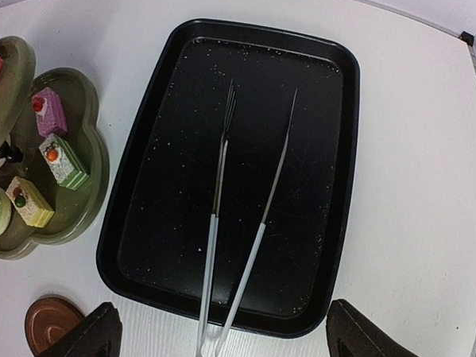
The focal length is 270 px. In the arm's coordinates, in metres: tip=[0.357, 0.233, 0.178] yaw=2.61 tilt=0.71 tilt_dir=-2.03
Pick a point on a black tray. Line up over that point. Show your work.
Black tray: pixel (152, 243)
Where the gripper would land: (235, 275)
Offset right in the picture: about -0.086 m
Offset up in the picture: about 0.033 m
Picture right, in the arm's axes = (cos(yaw), sin(yaw)) = (cos(2.61), sin(2.61)) = (-0.862, 0.507)
Picture up, in the arm's axes = (-sin(yaw), cos(yaw)) = (-0.507, -0.862)
Move = offset right * picture right + offset up * picture up = -0.086 * (-0.862, 0.507) + 0.033 * (-0.507, -0.862) = (0.057, -0.072) m
Goal = tip + move = (0.357, 0.233) + (0.057, -0.072) = (0.414, 0.161) m
Length of the move = sqrt(0.057^2 + (-0.072)^2) = 0.092 m
Lined up to begin with (within 0.02 m)? 0.092 >= 0.02, so no
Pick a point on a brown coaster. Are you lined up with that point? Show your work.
Brown coaster: pixel (52, 317)
Where the gripper would land: (235, 275)
Offset right in the picture: about -0.223 m
Offset up in the picture: about -0.067 m
Picture right, in the arm's axes = (cos(yaw), sin(yaw)) = (cos(2.61), sin(2.61)) = (-0.862, 0.507)
Picture up, in the arm's axes = (-sin(yaw), cos(yaw)) = (-0.507, -0.862)
Move = offset right * picture right + offset up * picture up = -0.223 * (-0.862, 0.507) + (-0.067) * (-0.507, -0.862) = (0.226, -0.055) m
Goal = tip + move = (0.357, 0.233) + (0.226, -0.055) = (0.583, 0.178) m
Length of the move = sqrt(0.226^2 + (-0.055)^2) = 0.233 m
Lined up (within 0.02 m)? 0.233 >= 0.02, so no
